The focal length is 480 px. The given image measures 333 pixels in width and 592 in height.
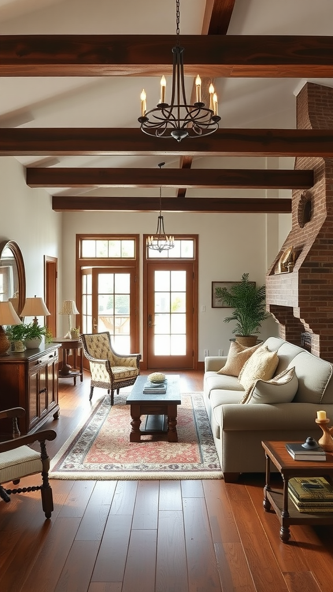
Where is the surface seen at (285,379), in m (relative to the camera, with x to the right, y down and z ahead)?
(0.99, 0.69, 3.99)

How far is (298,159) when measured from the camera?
6840mm

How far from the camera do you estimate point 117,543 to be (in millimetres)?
2871

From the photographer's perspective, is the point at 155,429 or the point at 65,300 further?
the point at 65,300

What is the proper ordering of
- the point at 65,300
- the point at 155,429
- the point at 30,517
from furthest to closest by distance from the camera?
the point at 65,300 > the point at 155,429 > the point at 30,517

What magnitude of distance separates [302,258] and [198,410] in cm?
228

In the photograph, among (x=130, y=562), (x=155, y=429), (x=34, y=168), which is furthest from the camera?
(x=34, y=168)

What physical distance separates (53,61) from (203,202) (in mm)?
4898

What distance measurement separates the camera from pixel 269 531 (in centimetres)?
302

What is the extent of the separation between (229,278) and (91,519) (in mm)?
6445

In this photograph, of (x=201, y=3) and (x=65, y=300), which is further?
(x=65, y=300)

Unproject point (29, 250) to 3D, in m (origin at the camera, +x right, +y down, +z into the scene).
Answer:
(-1.89, -0.63, 6.64)

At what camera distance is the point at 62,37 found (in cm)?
295

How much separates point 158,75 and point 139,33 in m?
1.12

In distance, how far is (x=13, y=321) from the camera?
4.64 m

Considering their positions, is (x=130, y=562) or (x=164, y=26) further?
(x=164, y=26)

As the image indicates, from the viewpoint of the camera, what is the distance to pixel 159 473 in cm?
397

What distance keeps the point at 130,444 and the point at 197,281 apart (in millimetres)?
4814

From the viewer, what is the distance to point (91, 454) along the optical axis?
4449 mm

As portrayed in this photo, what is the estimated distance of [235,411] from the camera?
375 cm

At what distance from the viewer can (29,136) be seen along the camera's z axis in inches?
179

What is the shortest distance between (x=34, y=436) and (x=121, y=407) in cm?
318

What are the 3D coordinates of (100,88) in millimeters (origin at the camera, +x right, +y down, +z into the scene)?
(-649, -2055, 4750)
